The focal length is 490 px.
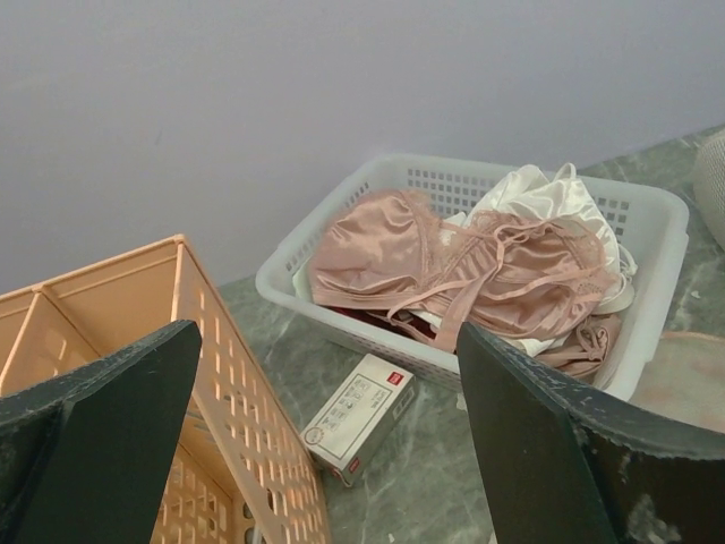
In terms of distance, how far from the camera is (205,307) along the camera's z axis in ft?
0.860

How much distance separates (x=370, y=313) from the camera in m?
0.482

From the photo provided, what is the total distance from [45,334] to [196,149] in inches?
14.07

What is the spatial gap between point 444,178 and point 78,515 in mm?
540

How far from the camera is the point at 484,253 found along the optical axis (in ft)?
1.466

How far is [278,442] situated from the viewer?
1.071ft

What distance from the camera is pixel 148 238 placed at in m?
0.610

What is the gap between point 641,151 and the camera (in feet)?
2.263

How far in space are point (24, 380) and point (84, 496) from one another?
175mm

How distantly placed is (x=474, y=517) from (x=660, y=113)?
59.2 centimetres

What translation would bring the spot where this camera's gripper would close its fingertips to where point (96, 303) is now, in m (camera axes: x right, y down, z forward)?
(-0.141, -0.001, 0.125)

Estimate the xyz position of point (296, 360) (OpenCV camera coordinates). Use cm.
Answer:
(-7.4, 9.9, 54.0)

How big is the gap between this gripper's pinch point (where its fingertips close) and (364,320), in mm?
338

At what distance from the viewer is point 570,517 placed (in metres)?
0.076

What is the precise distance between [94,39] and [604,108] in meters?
0.607

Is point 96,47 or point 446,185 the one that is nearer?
point 96,47

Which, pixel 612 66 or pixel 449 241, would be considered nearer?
pixel 449 241

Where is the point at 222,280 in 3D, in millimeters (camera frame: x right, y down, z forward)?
(-194, 12, 673)

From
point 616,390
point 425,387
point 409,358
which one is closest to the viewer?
point 616,390

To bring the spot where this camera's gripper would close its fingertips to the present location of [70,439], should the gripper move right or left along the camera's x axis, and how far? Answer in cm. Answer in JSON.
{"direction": "left", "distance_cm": 3.8}

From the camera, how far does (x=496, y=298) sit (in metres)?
0.428

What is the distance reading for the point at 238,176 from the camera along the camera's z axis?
1.936ft

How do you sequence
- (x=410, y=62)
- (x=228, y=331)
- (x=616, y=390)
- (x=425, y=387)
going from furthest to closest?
(x=410, y=62), (x=425, y=387), (x=616, y=390), (x=228, y=331)

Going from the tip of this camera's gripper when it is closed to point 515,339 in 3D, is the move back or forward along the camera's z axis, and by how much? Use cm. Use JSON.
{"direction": "forward", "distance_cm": 25.3}

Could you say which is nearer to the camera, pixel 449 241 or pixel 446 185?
pixel 449 241

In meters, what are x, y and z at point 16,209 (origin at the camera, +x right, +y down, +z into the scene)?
(-0.401, -0.073, 0.549)

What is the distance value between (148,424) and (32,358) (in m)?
0.164
